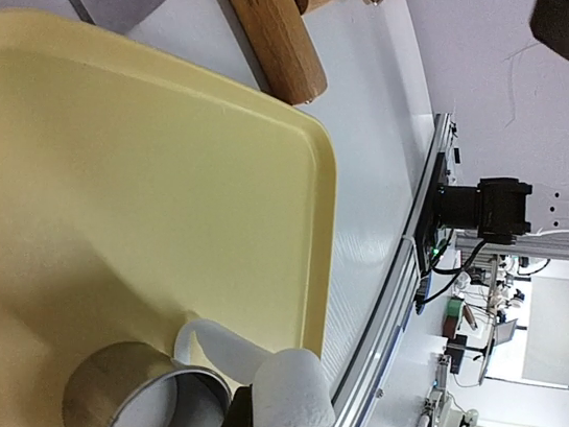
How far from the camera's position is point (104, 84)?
11.1 cm

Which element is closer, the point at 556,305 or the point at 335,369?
the point at 335,369

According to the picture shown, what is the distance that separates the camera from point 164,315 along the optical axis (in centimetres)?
14.0

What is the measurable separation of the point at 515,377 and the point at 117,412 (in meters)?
4.447

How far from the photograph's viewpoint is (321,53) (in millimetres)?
238

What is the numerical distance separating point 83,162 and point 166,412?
111 millimetres

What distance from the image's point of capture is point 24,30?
0.260ft

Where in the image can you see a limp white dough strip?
(260, 364)

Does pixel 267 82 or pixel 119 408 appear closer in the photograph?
pixel 119 408

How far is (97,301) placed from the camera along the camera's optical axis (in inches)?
4.51

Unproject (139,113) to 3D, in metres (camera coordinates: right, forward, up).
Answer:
(-0.055, 0.125, 0.039)

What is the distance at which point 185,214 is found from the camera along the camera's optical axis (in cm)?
14.7

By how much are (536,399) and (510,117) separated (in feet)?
13.182

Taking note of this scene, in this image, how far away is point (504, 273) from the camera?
2580mm

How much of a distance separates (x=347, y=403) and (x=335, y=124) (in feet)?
0.796

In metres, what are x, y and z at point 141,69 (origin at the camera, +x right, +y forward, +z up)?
(-0.054, 0.120, 0.055)

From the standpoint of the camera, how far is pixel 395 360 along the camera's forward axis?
414mm
